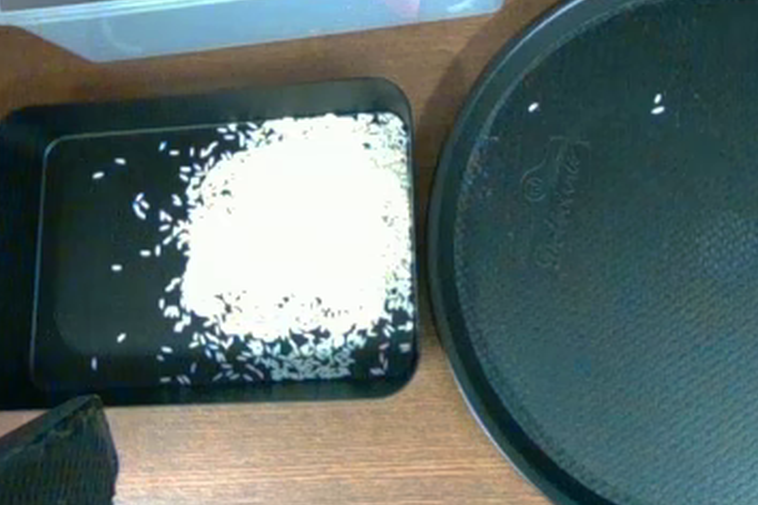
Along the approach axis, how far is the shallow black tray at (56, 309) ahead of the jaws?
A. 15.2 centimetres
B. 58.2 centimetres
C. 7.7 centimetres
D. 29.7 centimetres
D
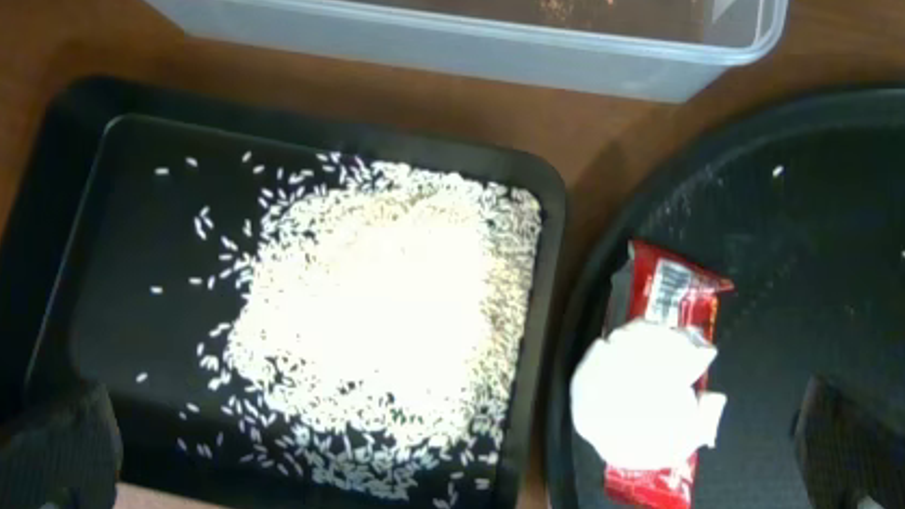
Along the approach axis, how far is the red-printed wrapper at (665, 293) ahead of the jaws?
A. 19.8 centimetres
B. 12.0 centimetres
A
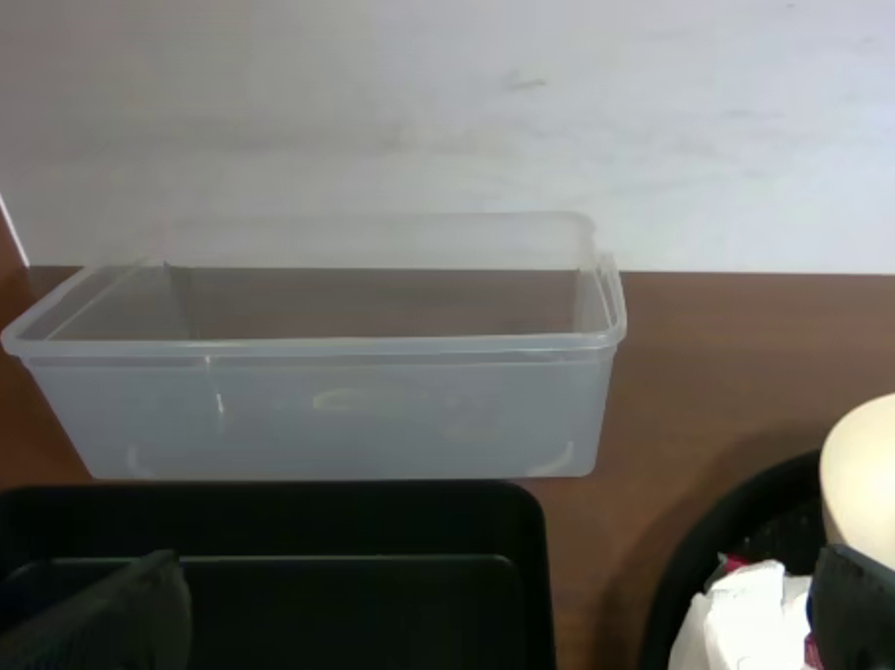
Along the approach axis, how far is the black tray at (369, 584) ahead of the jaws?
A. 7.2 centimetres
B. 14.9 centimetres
B
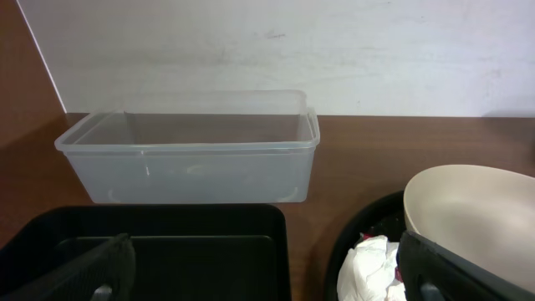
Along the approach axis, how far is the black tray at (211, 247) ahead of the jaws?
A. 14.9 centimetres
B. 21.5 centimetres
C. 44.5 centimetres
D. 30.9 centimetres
A
